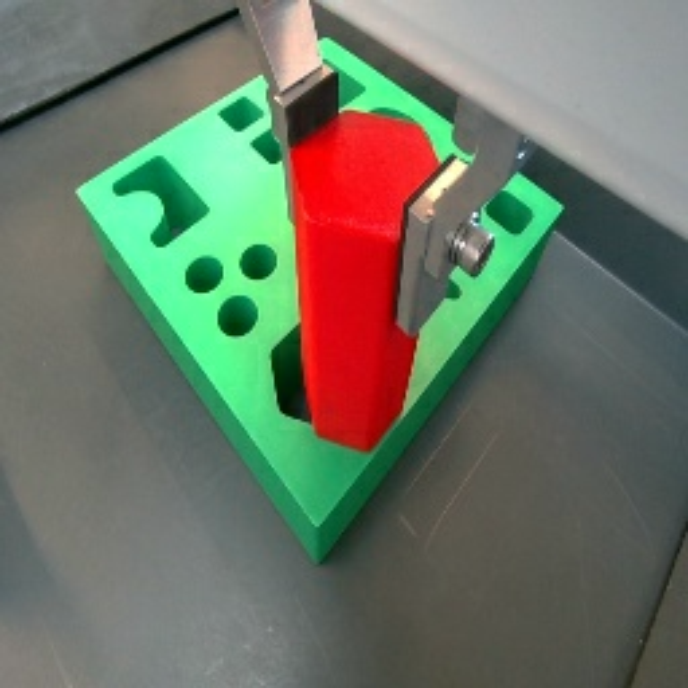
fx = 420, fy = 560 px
Estimate depth: the bar near (350, 296). In centimeters, please. 13.3 centimetres.
Estimate depth: point (608, 474). In centimeters, please. 24.9 centimetres.
Estimate depth: point (651, 536). In centimeters, please. 23.3 centimetres.
Estimate depth: point (638, 608). In centimeters, please. 21.7 centimetres.
Estimate depth: point (47, 192). In centimeters, please. 33.8 centimetres.
